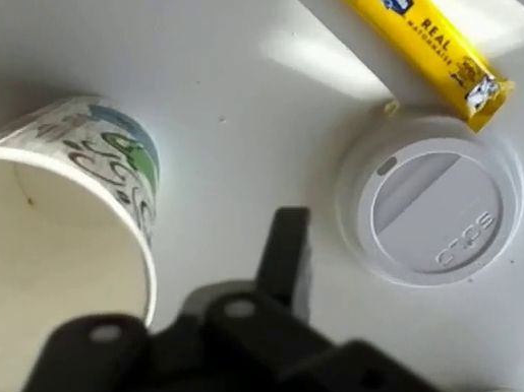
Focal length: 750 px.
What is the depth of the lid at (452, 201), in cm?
36.3
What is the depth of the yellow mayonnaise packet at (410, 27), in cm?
32.9
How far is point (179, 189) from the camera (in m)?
0.343
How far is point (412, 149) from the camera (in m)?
0.343
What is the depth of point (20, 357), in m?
0.243
